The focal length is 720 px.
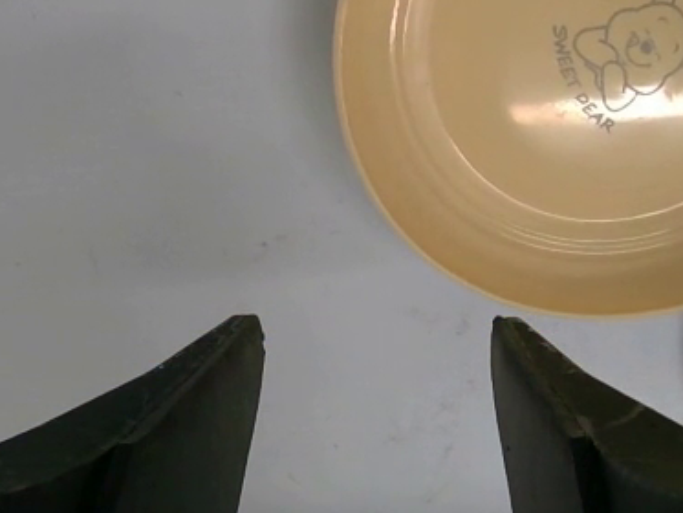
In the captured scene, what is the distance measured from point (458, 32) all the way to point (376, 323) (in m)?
0.142

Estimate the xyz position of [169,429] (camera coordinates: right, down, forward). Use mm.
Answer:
(-22, 22, 95)

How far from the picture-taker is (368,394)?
35.0cm

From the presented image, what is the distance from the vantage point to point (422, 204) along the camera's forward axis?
255mm

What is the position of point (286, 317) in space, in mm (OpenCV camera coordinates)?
(-24, 28, 328)

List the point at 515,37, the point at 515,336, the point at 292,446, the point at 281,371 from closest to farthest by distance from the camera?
the point at 515,336, the point at 515,37, the point at 281,371, the point at 292,446

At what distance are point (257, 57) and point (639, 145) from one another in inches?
5.59

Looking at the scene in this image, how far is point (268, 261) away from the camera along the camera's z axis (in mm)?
312

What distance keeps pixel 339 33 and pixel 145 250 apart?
0.146 metres

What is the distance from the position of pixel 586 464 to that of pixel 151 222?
0.259m

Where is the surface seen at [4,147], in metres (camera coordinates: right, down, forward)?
(-0.133, -0.043, 0.294)

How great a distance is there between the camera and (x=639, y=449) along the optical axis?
76 millimetres

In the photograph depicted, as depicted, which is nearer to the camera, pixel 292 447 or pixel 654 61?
pixel 654 61

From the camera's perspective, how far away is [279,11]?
0.252m

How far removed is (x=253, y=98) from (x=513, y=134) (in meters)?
0.097

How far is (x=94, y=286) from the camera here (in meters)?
0.329

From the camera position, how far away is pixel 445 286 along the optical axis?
31.0 cm

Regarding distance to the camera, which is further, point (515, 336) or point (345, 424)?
point (345, 424)

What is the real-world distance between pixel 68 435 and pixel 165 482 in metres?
0.014

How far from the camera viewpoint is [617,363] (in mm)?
324

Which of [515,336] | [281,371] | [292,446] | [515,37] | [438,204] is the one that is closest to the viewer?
[515,336]

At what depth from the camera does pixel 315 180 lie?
0.287 metres
